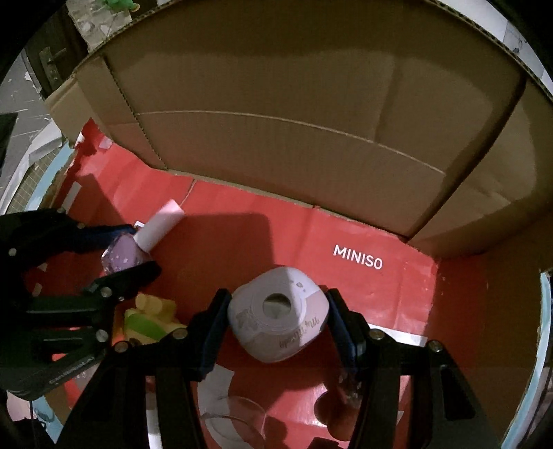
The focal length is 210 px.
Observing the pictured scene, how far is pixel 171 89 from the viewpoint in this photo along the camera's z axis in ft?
0.283

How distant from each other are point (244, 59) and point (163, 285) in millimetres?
142

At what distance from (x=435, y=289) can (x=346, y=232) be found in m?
0.080

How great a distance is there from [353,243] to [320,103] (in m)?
0.090

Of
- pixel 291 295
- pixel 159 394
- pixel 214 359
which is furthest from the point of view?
pixel 291 295

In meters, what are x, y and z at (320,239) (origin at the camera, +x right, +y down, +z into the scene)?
(0.029, 0.000, 0.136)

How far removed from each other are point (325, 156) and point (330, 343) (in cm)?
10.6

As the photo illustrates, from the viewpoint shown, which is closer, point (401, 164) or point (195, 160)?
point (401, 164)

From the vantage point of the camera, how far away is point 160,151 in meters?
0.147

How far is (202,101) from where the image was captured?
9.1cm

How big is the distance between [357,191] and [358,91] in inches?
2.41

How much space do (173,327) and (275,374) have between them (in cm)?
6.4

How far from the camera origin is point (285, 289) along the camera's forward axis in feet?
0.334

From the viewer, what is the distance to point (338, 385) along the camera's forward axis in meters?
0.100

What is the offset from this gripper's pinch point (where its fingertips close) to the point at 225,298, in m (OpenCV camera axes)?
(-0.028, -0.006, -0.024)

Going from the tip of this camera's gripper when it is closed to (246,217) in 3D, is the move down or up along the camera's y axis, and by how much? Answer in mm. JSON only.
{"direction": "up", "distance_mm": 52}

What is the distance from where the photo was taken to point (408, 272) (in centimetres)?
12.4

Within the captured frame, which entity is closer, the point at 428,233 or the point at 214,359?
the point at 214,359

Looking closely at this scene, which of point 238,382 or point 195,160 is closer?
point 238,382

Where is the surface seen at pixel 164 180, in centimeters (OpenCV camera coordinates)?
(-10.2, -5.4, 16.8)

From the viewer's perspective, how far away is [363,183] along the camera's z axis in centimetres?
10.5

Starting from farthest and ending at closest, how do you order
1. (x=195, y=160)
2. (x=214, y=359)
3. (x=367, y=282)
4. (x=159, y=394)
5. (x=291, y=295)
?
(x=195, y=160) > (x=367, y=282) > (x=291, y=295) > (x=214, y=359) > (x=159, y=394)

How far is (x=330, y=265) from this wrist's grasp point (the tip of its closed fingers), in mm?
39

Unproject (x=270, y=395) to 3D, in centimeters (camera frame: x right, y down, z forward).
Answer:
(-0.4, 9.3, 10.1)

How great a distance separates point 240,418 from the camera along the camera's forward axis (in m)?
0.094

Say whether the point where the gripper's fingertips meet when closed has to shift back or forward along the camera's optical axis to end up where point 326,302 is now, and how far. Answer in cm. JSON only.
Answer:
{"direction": "back", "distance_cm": 2.7}

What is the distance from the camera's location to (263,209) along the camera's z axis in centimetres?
14.8
